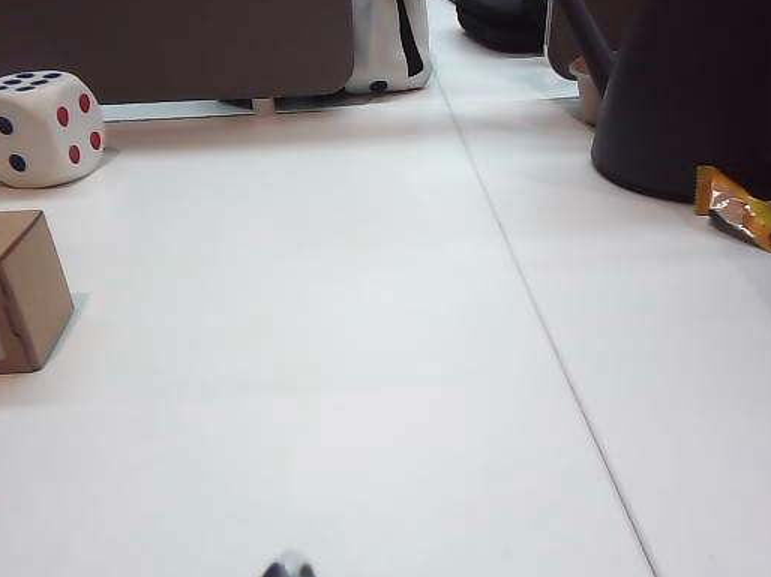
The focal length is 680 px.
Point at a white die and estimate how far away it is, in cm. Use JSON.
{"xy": [35, 126], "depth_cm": 56.3}
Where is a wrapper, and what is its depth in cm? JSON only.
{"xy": [750, 215], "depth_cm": 46.9}
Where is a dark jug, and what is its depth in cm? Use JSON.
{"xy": [702, 62], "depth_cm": 48.5}
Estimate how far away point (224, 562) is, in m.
0.261
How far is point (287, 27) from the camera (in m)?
0.700
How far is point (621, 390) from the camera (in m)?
0.337
